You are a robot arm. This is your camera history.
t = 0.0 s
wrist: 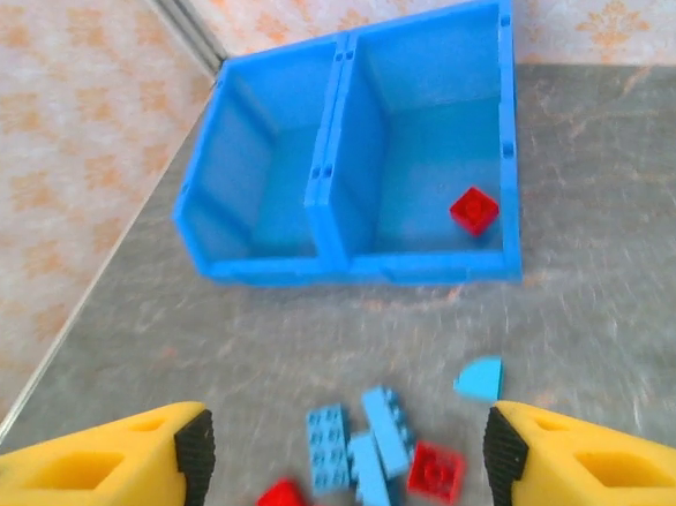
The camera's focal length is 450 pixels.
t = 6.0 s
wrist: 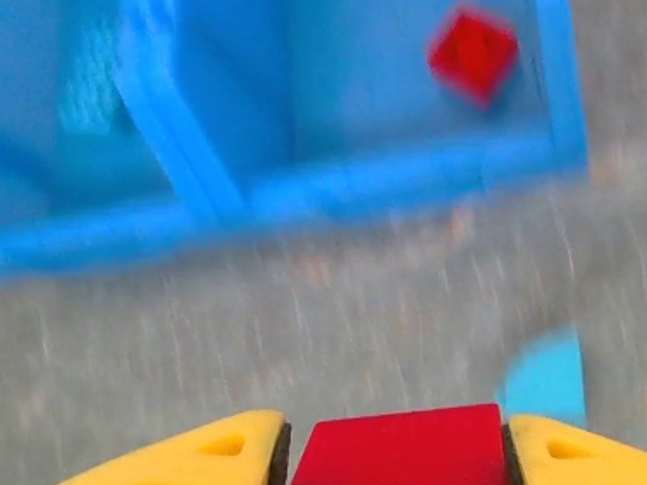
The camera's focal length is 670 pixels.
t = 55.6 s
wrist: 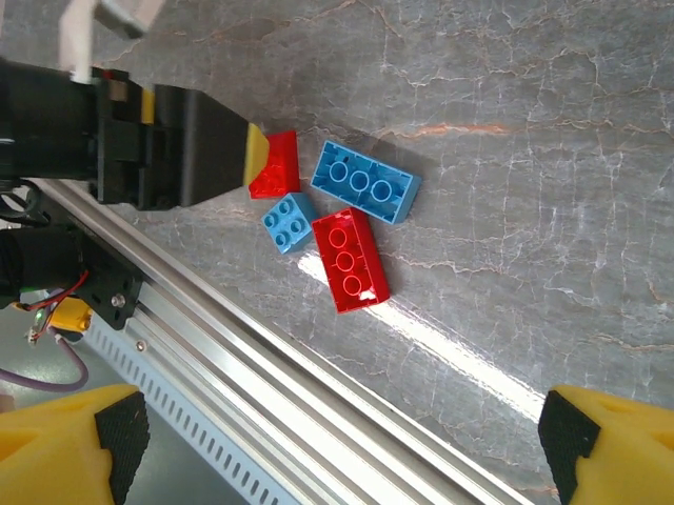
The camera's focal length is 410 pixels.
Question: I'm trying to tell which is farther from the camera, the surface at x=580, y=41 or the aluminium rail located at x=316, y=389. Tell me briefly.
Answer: That would be the aluminium rail located at x=316, y=389.

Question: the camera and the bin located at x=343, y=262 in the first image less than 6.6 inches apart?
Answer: No.

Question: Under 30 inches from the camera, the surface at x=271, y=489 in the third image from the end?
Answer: Yes.

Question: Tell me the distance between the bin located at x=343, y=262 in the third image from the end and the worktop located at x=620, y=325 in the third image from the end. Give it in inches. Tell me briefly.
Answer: Approximately 9 inches.

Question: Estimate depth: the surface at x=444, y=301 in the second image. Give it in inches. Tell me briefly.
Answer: It's 12 inches away.

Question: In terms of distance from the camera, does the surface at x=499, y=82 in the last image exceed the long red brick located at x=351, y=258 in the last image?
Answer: No.

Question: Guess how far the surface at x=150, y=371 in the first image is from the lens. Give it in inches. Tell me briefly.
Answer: It's about 20 inches away.

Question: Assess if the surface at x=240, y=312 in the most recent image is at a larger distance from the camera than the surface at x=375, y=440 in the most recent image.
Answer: Yes.

